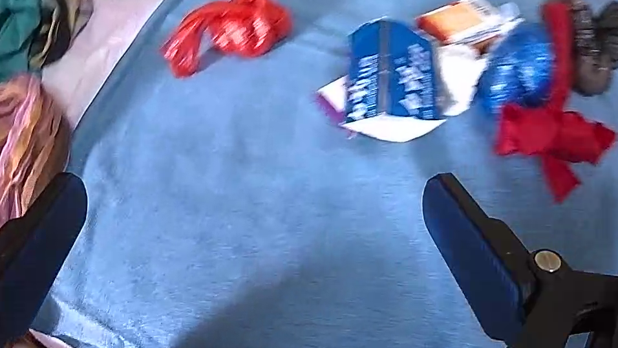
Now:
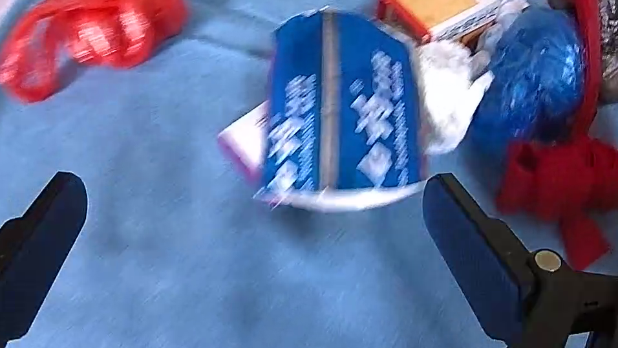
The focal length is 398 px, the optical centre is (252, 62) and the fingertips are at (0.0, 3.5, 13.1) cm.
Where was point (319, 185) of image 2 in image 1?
[379, 112]
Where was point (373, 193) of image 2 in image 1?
[410, 121]
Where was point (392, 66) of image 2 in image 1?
[423, 52]
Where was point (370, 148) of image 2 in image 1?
[407, 94]
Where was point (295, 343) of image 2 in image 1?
[360, 223]
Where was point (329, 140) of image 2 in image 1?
[384, 89]
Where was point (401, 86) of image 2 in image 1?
[428, 64]
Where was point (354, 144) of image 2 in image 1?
[398, 91]
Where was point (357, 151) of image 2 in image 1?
[400, 94]
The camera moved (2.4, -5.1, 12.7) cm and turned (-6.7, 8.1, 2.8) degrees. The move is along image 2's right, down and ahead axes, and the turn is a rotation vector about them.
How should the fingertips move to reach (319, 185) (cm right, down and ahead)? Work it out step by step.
Same point in image 1: (379, 112)
Lens distortion: small
With the camera's turn undone = (379, 112) rotated by (6.7, -8.1, -2.8) degrees = (320, 60)
Shift in y = 60 - 185 = -125 px
Pixels from centre = 60 - 62 = -2 px
Depth = (focal length × move down - pixels from centre × move ahead) / shift = (398 × (-5.1) - (-2) × 12.7) / (-125) = (-2029.8 - (-25.4)) / (-125) = -2004.4 / (-125) = 16.0 cm
Right of the camera ≈ 2.8 cm
Down from the camera ≈ 5.2 cm
Offset = (right, down, depth) - fingertips = (2.8, 5.2, 16.0) - (0.0, 3.5, 13.1) = (2.8, 1.7, 2.9) cm
Would closing now pinch that exact spot? no
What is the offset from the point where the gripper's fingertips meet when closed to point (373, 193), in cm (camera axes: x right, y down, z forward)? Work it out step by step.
Same point in image 1: (410, 121)
Lens distortion: noticeable, but triangulation still works here
With the camera's turn undone = (410, 121) rotated by (6.7, -8.1, -2.8) degrees = (348, 66)
Shift in y = 66 - 193 = -127 px
Pixels from centre = 66 - 62 = 4 px
Depth = (focal length × move down - pixels from centre × move ahead) / shift = (398 × (-5.1) - 4 × 12.7) / (-127) = (-2029.8 - 50.8) / (-127) = -2080.6 / (-127) = 16.4 cm
Right of the camera ≈ 5.4 cm
Down from the camera ≈ 5.8 cm
Offset = (right, down, depth) - fingertips = (5.4, 5.8, 16.4) - (0.0, 3.5, 13.1) = (5.4, 2.3, 3.3) cm
Would closing now pinch that exact spot? no
